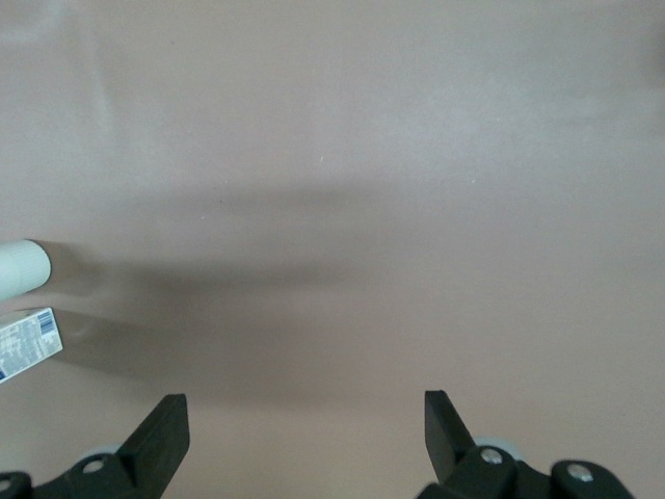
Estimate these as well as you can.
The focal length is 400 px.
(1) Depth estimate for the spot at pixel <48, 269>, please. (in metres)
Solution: 0.601 metres.
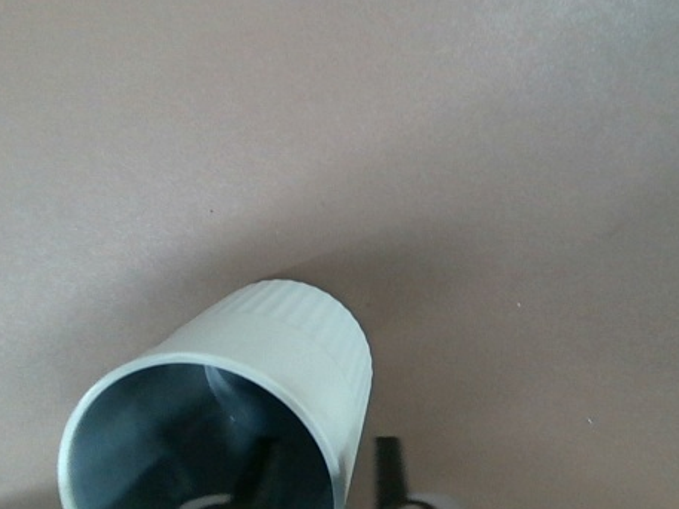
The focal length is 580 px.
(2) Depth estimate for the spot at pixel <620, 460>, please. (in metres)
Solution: 0.233 metres.
